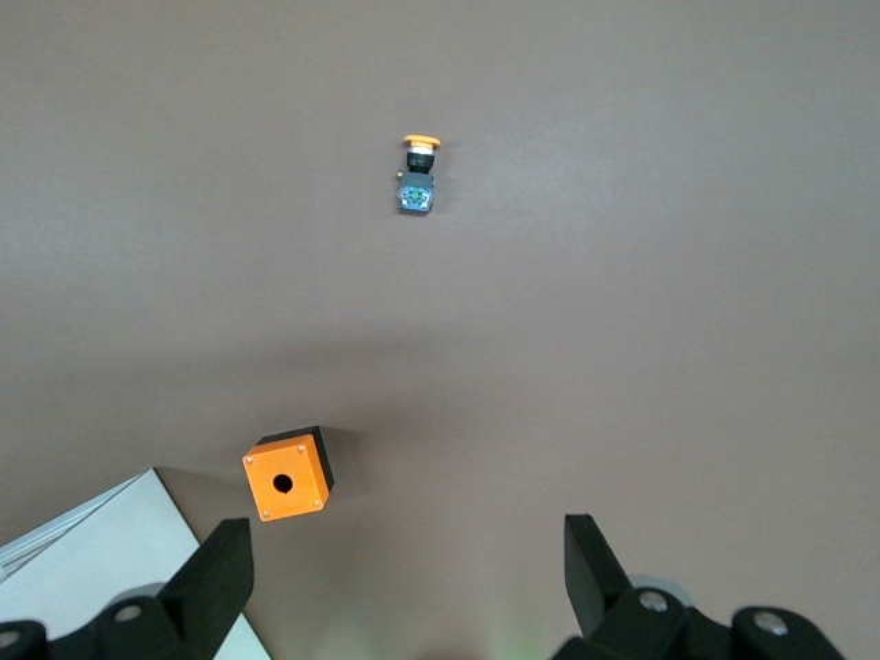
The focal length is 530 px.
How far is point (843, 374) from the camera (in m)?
0.602
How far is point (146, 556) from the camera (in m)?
0.552
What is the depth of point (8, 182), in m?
0.584
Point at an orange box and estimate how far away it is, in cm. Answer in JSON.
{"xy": [289, 473], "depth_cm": 56.7}
